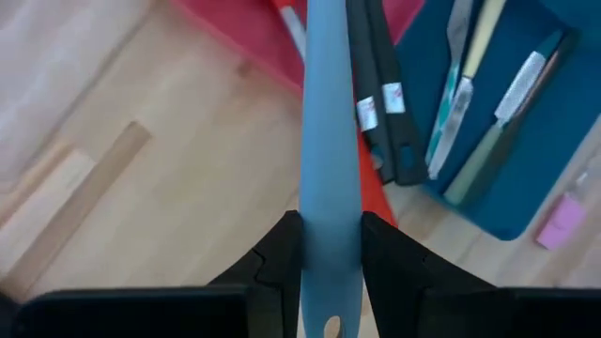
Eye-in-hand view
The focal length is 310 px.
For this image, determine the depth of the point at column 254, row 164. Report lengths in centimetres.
30.7
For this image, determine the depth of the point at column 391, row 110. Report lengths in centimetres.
22.4
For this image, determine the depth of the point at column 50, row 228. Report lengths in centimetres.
28.9
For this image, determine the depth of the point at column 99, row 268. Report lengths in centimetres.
29.7
